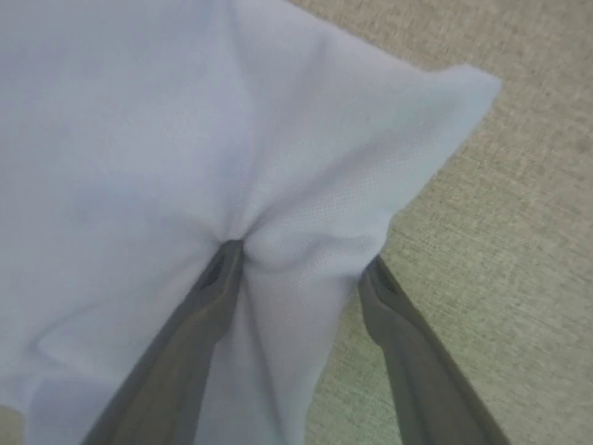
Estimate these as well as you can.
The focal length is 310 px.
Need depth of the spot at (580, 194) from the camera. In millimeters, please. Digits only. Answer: 85
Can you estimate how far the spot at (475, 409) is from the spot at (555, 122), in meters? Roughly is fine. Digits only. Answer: 0.08
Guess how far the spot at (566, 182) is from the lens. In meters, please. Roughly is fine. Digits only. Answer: 0.09
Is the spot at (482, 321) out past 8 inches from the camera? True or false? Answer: False.
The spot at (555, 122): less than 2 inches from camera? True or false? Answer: False.
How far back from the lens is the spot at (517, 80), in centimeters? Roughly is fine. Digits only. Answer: 8
